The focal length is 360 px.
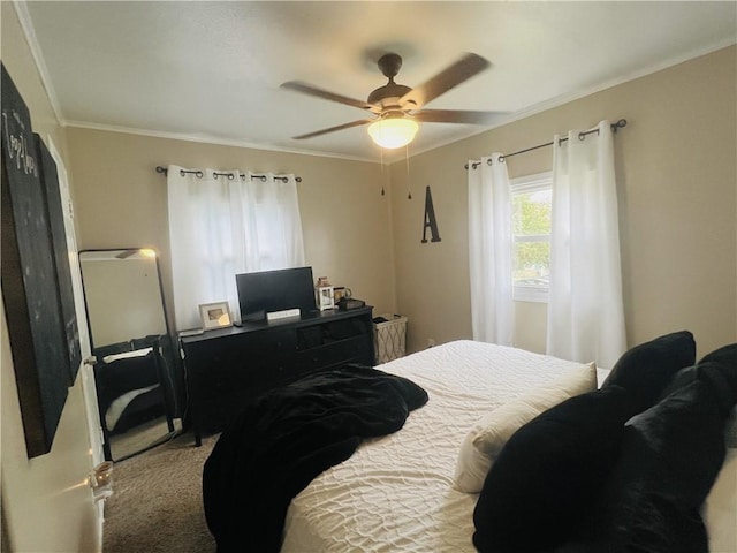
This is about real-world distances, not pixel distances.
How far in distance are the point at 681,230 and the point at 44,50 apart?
380cm

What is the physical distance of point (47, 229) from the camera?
1.18m

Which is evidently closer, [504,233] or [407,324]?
[504,233]

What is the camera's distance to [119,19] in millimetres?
1599

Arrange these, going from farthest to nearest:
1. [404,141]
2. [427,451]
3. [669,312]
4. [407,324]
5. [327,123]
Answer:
[407,324] > [327,123] > [669,312] > [404,141] > [427,451]

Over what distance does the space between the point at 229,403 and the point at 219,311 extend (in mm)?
805

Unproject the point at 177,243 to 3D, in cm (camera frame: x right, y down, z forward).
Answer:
(-165, -28, 311)

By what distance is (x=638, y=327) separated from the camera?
2.62 metres

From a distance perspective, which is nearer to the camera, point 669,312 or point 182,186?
point 669,312

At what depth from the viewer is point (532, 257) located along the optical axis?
3.28 metres

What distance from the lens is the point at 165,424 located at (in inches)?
116

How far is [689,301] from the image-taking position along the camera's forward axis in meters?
2.37

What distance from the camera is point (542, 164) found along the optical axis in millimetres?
3049

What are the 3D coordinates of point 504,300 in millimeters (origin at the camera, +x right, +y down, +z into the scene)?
(1264, 219, 3336)

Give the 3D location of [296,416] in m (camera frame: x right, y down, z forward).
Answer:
(-0.32, 0.61, 1.58)

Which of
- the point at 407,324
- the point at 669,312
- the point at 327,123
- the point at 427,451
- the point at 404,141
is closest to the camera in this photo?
the point at 427,451

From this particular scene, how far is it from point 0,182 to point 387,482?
1363 millimetres

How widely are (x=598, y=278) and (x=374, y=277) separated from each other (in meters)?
2.44

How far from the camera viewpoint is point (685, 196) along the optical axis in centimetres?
233

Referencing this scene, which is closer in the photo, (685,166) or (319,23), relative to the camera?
(319,23)

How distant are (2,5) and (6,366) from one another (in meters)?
1.37

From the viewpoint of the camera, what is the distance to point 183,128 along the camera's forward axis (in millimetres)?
3010

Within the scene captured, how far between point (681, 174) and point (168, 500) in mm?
3826
